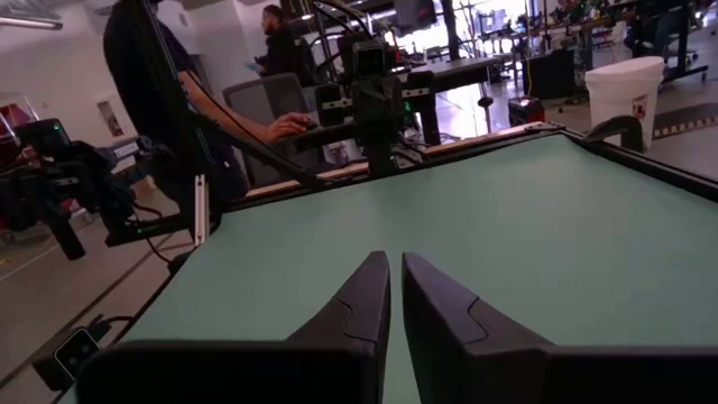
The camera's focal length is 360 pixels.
Question: closer one? the point at x=70, y=85 / the point at x=369, y=52
A. the point at x=369, y=52 B. the point at x=70, y=85
Answer: A

Question: How far does the point at x=218, y=66 lie from the point of view of this shot?
A. 10.06 m B. 5.19 m
Answer: B

Question: The point at x=39, y=339 vs the point at x=580, y=146, which is nearer the lens?
A. the point at x=580, y=146 B. the point at x=39, y=339
Answer: A

Question: What is the direct line distance between the point at x=70, y=85 and the point at x=218, y=66?
A. 1.85 m B. 2.84 m
Answer: A

Question: Looking at this photo, what's the depth of the point at x=74, y=320?
A. 1.43 m B. 2.38 m
Answer: B

Question: Please give distance of the point at x=580, y=146 from the point at x=74, y=320.
A. 3.00 m B. 10.77 m C. 5.69 m D. 20.39 m
Answer: A

